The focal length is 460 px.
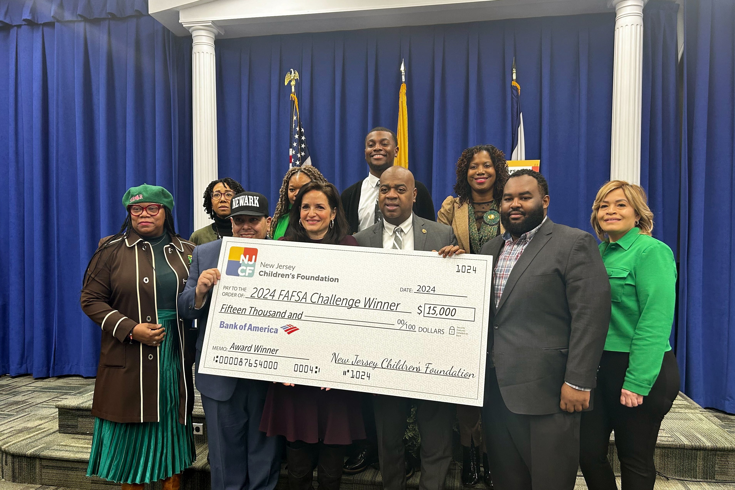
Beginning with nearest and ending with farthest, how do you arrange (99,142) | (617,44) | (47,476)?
(47,476)
(617,44)
(99,142)

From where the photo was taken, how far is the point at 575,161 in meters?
3.89

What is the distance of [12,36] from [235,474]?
4.89 meters

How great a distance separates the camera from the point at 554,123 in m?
3.91

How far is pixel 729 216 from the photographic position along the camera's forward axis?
11.5 ft

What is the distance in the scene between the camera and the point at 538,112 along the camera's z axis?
394 centimetres

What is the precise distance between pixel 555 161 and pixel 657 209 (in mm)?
881

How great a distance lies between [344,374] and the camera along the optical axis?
1749 millimetres

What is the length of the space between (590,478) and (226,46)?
4433 millimetres

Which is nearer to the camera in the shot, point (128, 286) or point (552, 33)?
point (128, 286)

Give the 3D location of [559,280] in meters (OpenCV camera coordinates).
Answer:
(0.66, 0.12, 1.58)

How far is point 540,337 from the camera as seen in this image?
1578 mm

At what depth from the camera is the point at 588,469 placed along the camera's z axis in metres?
1.80

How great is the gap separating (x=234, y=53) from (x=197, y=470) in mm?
3629

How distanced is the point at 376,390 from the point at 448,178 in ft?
8.80

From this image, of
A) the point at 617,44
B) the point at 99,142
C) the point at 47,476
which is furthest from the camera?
the point at 99,142

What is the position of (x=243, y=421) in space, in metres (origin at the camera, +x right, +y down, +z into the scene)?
(-0.52, 0.74, 1.93)

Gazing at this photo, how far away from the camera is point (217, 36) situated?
4.21 meters

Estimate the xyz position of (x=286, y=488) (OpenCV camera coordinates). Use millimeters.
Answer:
(-416, 1250, 2373)

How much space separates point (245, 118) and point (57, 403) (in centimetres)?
275

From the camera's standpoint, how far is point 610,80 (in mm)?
3826

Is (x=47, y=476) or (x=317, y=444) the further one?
(x=47, y=476)
